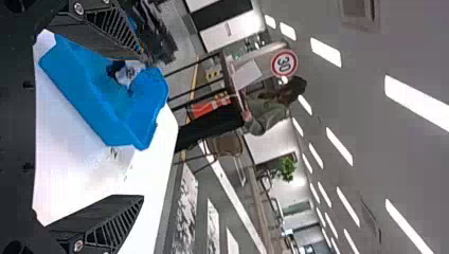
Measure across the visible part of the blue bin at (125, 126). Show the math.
Real size ≈ 21.8 cm
Edges: (52, 80), (156, 115)
Size in the image = √((156 - 52)² + (115 - 80)²) = 110 px
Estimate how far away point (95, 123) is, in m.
0.41
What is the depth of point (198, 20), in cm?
667.3
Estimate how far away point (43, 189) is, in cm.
29.9
